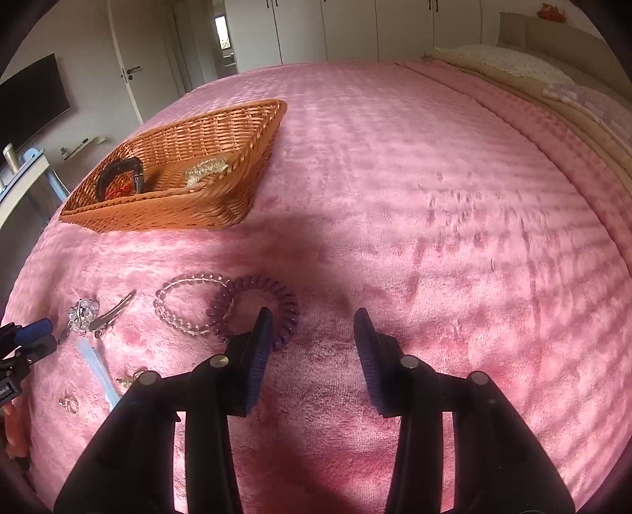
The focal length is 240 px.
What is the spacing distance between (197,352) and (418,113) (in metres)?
0.459

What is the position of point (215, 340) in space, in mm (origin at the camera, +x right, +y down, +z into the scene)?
(-61, 51, 134)

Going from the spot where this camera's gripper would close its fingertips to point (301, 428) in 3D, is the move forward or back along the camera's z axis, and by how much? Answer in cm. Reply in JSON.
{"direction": "back", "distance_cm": 3.0}

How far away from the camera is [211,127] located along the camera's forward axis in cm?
26.7

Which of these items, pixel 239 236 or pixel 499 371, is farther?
pixel 239 236

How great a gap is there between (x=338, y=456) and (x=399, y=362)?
0.206 feet

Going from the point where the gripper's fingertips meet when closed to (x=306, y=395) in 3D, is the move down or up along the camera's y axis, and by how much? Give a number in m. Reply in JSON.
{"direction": "down", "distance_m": 0.035}

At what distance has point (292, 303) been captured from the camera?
14.7cm

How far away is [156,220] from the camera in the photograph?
0.186 metres

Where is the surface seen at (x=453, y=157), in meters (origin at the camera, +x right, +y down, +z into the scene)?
(0.171, -0.123, 0.248)

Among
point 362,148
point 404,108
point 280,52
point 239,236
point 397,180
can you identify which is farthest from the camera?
point 280,52

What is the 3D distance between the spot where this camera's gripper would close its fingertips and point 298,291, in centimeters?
3.0

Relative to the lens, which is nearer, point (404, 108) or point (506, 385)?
point (506, 385)

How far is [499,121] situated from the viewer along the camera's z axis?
364 millimetres

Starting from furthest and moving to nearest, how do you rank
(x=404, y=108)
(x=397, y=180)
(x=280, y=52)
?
(x=280, y=52) → (x=404, y=108) → (x=397, y=180)

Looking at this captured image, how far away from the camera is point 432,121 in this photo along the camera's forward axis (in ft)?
1.069

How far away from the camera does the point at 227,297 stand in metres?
0.153

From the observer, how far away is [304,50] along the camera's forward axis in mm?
1378

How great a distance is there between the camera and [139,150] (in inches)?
11.28

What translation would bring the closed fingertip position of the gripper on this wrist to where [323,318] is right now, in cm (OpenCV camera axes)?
(0.4, -0.1, 1.1)

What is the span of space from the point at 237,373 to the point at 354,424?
0.224 ft

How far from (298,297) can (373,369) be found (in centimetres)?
7.7

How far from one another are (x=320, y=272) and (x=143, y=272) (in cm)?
15.4

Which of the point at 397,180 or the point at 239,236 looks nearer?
the point at 239,236

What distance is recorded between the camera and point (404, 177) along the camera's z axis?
0.727ft

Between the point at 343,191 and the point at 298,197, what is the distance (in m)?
0.041

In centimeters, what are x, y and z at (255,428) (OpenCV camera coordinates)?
(-3.1, 8.8, 10.0)
